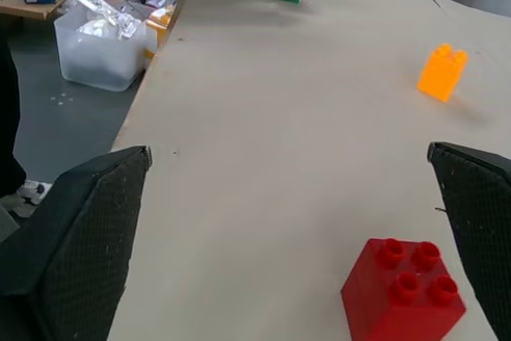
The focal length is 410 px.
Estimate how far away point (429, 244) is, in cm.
17.0
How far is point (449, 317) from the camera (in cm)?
15.4
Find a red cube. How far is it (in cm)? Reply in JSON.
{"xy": [402, 302], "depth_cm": 14.9}
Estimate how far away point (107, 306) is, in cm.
7.3
